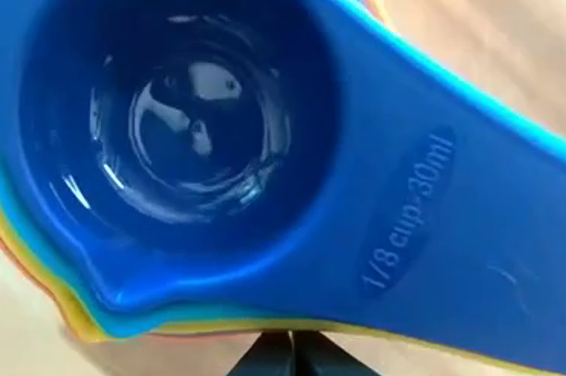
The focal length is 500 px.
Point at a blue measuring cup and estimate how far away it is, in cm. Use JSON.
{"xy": [208, 181], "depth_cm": 10.2}
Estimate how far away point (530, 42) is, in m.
0.134
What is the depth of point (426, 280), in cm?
8.1
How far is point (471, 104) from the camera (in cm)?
7.3
